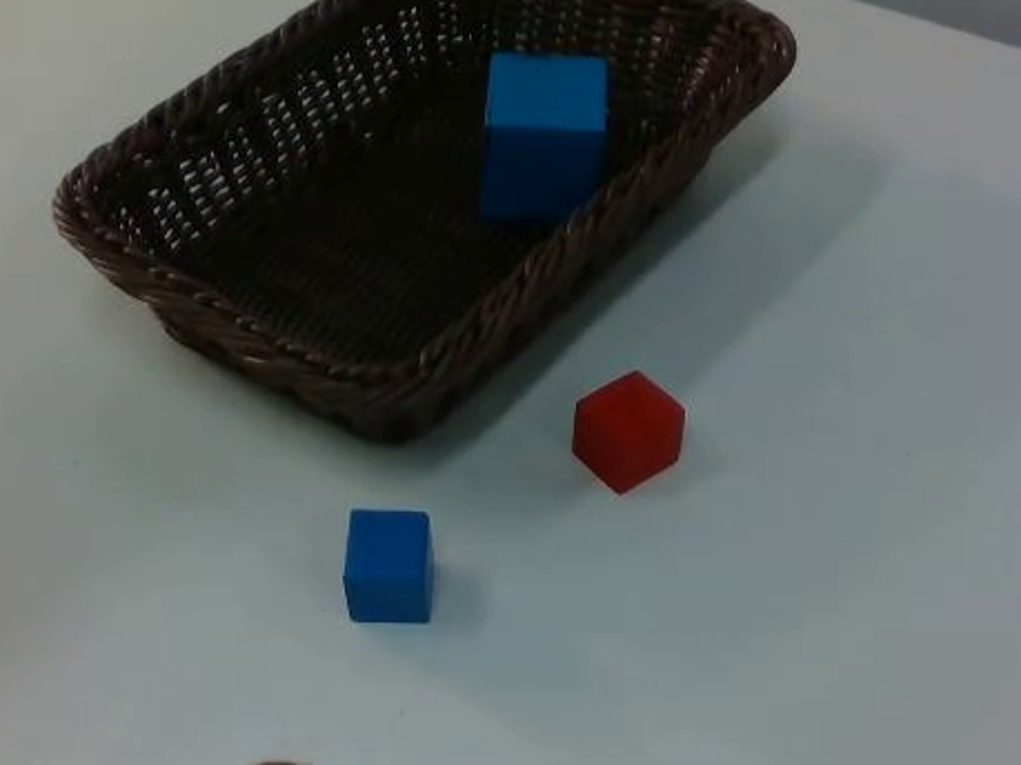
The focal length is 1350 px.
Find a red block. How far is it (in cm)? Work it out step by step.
Location: (626, 430)
Opposite edges: (590, 469), (667, 392)
Size in the image = √((667 − 590)² + (469 − 392)²) = 109 px
Real size ≈ 4.1 cm
Depth = focal length × real size / size in the image = 1350 × 4.1 / 109 = 50.8 cm
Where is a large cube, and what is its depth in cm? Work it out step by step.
Location: (543, 130)
Opposite edges: (540, 225), (549, 57)
Size in the image = √((549 − 540)² + (225 − 57)²) = 168 px
Real size ≈ 7.1 cm
Depth = focal length × real size / size in the image = 1350 × 7.1 / 168 = 57.1 cm
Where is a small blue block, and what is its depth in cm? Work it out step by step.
Location: (388, 563)
Opposite edges: (388, 510), (388, 623)
Size in the image = 623 − 510 = 113 px
Real size ≈ 4.0 cm
Depth = focal length × real size / size in the image = 1350 × 4.0 / 113 = 47.8 cm
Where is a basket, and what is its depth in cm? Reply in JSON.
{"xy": [248, 339], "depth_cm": 49.4}
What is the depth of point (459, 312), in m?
0.57
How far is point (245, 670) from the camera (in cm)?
46.8
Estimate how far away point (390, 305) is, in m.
0.57
